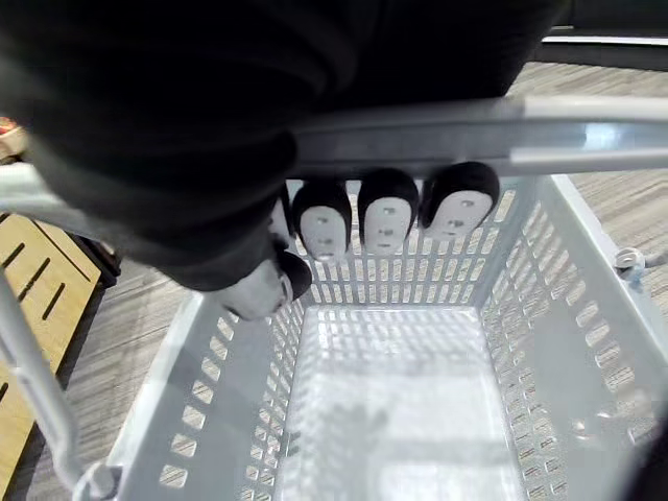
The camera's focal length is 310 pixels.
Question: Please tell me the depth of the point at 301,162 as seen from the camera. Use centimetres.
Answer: 8.1 cm

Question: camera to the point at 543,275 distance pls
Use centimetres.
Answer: 22.8 cm

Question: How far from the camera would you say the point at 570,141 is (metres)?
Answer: 0.074 m

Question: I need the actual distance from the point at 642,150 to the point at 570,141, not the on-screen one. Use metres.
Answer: 0.019 m

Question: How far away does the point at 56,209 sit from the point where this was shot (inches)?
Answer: 3.4 in

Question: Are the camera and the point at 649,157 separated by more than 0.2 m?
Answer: no

